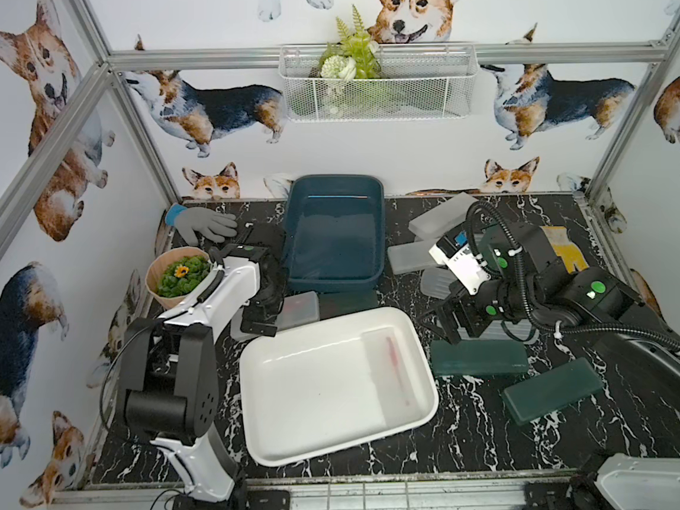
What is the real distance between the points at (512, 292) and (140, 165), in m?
0.974
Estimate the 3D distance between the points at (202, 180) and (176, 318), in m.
0.805
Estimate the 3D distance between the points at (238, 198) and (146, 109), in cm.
33.6
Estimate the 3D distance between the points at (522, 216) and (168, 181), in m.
0.963
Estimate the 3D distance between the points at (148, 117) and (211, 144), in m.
0.155
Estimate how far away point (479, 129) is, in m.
1.132
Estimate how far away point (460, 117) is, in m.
0.937
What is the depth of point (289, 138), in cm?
115.2
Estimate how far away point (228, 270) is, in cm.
63.1
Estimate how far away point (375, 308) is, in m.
0.932
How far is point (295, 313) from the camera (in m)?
0.961
